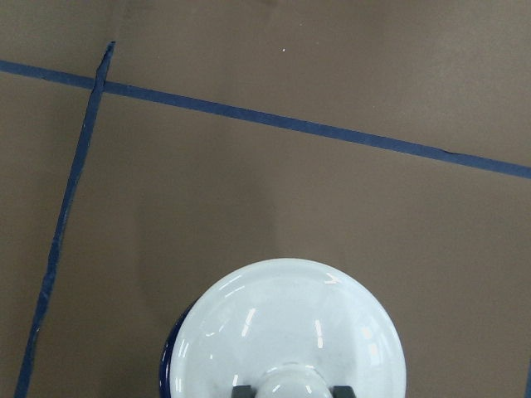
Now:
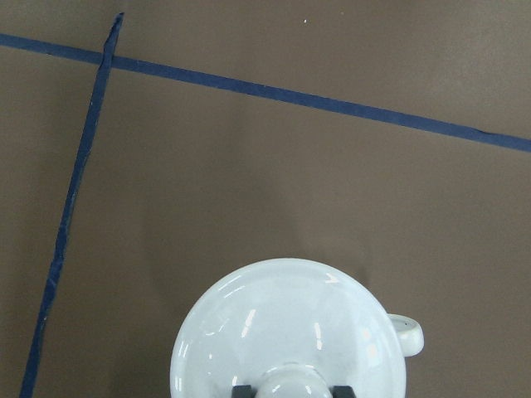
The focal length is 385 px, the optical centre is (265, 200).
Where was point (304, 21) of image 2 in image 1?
[283, 50]
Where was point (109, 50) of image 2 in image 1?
[101, 75]
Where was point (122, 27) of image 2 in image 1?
[113, 55]
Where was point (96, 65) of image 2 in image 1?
[89, 90]
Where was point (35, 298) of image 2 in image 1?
[28, 310]
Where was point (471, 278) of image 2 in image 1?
[438, 287]
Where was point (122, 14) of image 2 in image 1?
[113, 43]
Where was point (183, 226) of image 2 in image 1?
[170, 240]
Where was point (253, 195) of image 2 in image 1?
[236, 211]
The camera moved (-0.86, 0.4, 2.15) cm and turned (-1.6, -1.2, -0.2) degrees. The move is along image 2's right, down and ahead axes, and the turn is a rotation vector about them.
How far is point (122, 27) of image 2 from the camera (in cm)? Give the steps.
In image 1: (113, 55)
Lens distortion: small
Corrected for the turn = (113, 55) rotated by (1.6, 1.2, 0.2) degrees = (121, 43)
Shift in y = 43 - 27 = 16 px
Pixels from centre = 43 - 200 = -157 px
Depth = (focal length · move down - pixels from centre · move ahead) / shift = (385 · 0.4 - (-157) · 2.15) / 16 = (154 - (-337.55)) / 16 = 491.55 / 16 = 30.7 cm
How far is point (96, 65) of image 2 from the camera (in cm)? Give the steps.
In image 1: (89, 90)
Lens distortion: small
Corrected for the turn = (89, 90) rotated by (1.6, 1.2, 0.2) degrees = (98, 79)
Shift in y = 79 - 65 = 14 px
Pixels from centre = 79 - 200 = -121 px
Depth = (focal length · move down - pixels from centre · move ahead) / shift = (385 · 0.4 - (-121) · 2.15) / 14 = (154 - (-260.15)) / 14 = 414.15 / 14 = 29.6 cm
